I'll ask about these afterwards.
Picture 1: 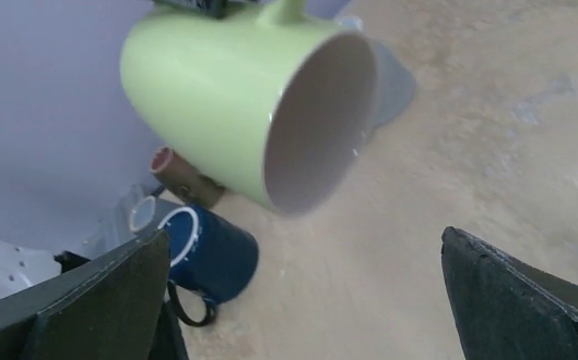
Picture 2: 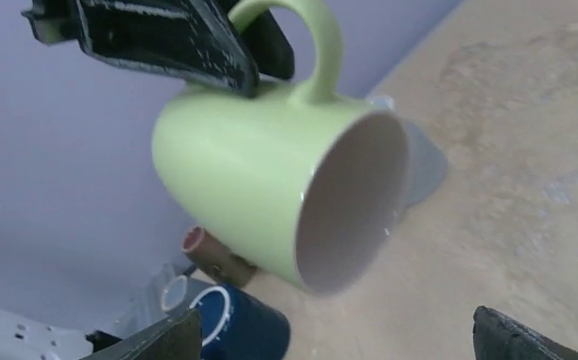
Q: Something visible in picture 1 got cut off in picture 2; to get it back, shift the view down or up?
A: Down
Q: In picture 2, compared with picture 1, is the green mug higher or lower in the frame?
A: Lower
